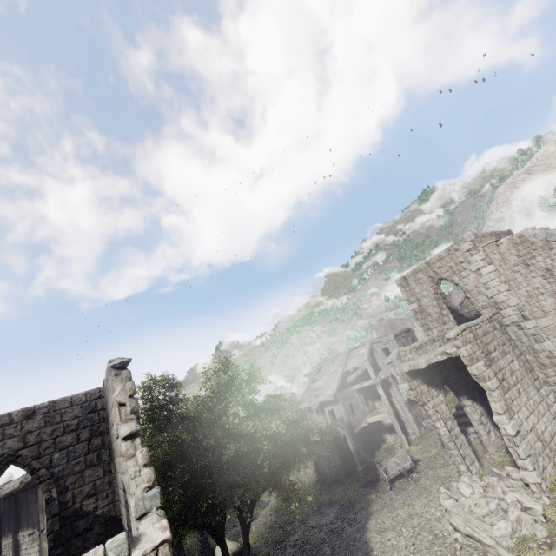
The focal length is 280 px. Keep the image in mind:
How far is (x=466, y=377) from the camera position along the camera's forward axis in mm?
16953

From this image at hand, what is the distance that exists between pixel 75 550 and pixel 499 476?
54.3 ft

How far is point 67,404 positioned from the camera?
9.67 m

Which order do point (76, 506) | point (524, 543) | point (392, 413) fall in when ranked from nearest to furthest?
1. point (76, 506)
2. point (524, 543)
3. point (392, 413)

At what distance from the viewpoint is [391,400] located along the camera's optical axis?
24.8m

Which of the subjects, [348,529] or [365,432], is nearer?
[348,529]

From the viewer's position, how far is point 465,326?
13.9m

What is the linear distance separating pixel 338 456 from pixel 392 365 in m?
12.5

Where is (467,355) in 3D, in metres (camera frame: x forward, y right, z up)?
(12.68, 8.66, -3.55)

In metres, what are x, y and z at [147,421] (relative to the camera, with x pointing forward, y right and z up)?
(12.89, -6.06, -6.67)

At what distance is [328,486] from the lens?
883 inches

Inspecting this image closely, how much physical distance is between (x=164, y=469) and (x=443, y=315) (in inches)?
697

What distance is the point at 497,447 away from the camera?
15227mm

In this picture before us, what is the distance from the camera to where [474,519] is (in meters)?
10.7

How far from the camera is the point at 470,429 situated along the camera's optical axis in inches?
721

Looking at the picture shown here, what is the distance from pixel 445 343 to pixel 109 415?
1827 centimetres

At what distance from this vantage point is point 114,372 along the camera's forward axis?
7.67 meters

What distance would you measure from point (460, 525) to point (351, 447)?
11104 mm

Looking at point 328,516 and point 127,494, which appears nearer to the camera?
point 127,494

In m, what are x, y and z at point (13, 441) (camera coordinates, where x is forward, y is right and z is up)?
(8.62, -8.21, -5.08)

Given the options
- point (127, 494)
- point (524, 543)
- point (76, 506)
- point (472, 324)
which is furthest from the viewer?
point (472, 324)

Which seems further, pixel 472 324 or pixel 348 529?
pixel 348 529

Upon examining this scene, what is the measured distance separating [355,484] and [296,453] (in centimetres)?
876
